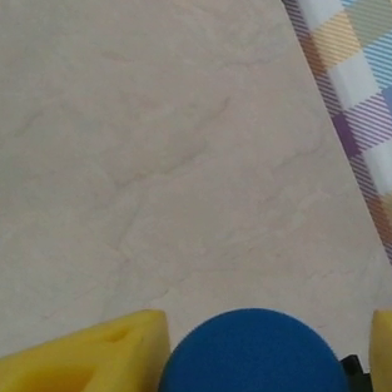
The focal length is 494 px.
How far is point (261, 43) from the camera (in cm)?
82.8
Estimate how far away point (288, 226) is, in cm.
69.6
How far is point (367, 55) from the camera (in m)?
0.92
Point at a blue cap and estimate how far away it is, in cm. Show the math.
Location: (253, 380)
Edge pixels: (162, 378), (347, 378)
Apparent span = 347 - 162 = 185 px
Actual span ≈ 3.1 cm
Depth = focal length * actual span / apparent span = 494 * 3.1 / 185 = 8.3 cm
